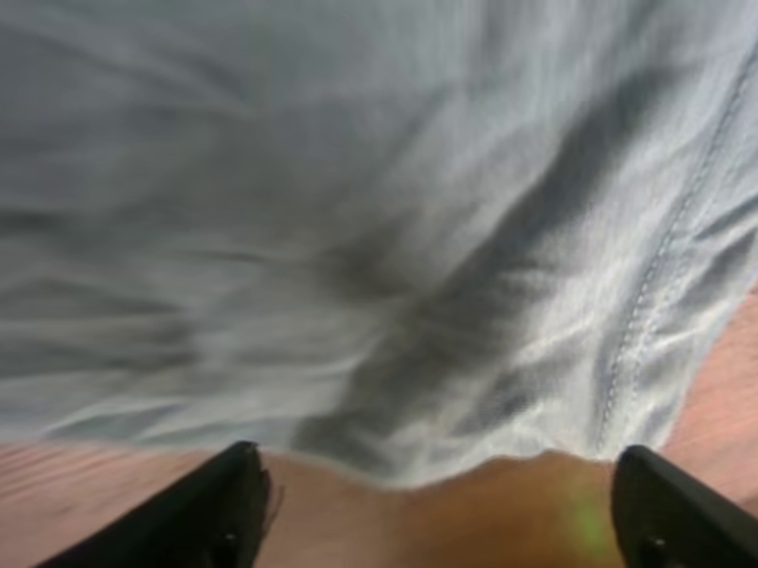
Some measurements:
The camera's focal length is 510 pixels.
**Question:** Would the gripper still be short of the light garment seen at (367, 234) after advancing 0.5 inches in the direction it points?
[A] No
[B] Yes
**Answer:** B

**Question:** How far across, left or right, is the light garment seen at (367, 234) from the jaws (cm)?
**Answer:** 1.4 centimetres left

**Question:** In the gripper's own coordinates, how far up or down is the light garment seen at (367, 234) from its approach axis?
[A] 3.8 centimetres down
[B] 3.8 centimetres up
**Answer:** B

